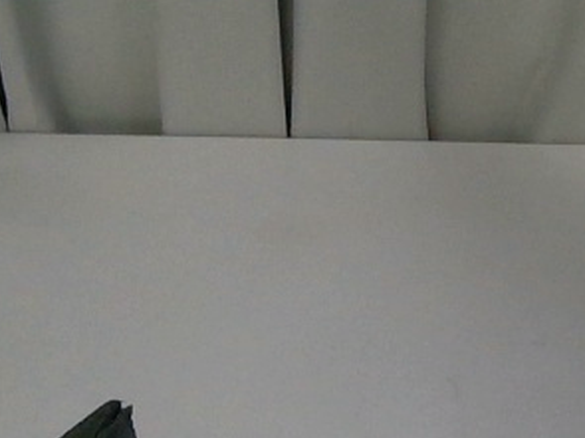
<question>Which of the spot at (572,207) or the spot at (292,326) is the shorter distance from the camera?</question>
<answer>The spot at (292,326) is closest.</answer>
<question>How far back from the spot at (165,280) is the spot at (54,14) along the optical axis in centimetres?</question>
<answer>Looks like 11.7cm.</answer>
<question>What's the camera depth reading for the spot at (322,199) in centimetres?</question>
<answer>55.6cm from the camera.</answer>
<question>Of the spot at (395,383) and the spot at (530,230), which has the smaller depth?</question>
<answer>Going with the spot at (395,383).</answer>
<question>What's the as-the-crow-flies distance from the spot at (54,14) to the spot at (165,280) in centimetres?</question>
<answer>Around 23.3cm, point to point.</answer>
<question>How far is the spot at (530,230) from the spot at (292,326) in centimetres?</question>
<answer>18.6cm</answer>
